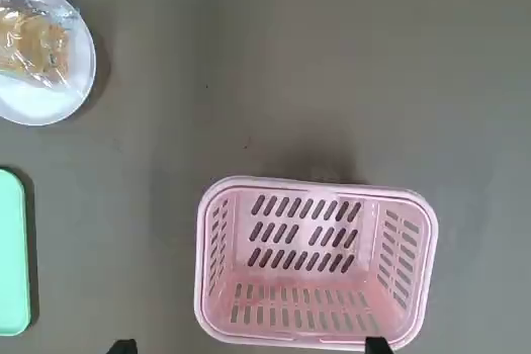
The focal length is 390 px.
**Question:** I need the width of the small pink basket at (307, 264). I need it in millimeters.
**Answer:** 276 millimeters.

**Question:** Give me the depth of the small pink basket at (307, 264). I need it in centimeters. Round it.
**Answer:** 61 centimeters.

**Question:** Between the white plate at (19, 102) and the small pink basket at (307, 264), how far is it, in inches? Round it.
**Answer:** 19 inches.

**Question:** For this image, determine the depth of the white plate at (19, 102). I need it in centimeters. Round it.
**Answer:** 56 centimeters.

